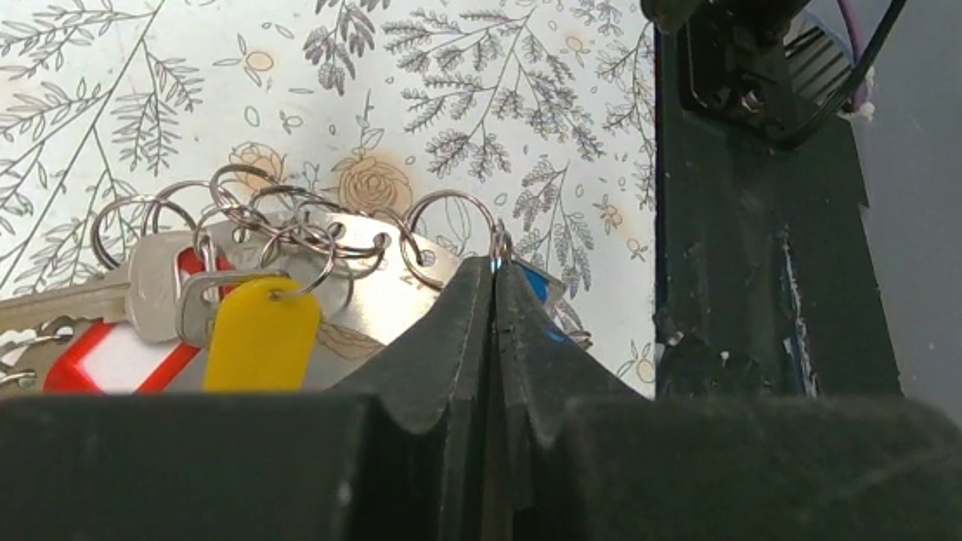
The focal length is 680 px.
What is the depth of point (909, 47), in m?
0.485
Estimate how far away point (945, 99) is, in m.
0.465
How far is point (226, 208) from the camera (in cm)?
20.1
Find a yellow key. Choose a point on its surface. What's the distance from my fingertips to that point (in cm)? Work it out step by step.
Where the fingertips would meet: at (493, 277), depth ≈ 14.9 cm
Yellow key: at (264, 332), depth ≈ 14.9 cm
Forward = object depth − fingertip depth = 14.9 − 14.9 = 0.0 cm
Right of the fingertips ≈ -5.0 cm
Down from the fingertips ≈ 1.2 cm
Straight-line distance = √(forward² + right² + down²) = √(0.0² + (-5.0)² + 1.2²) = 5.1 cm
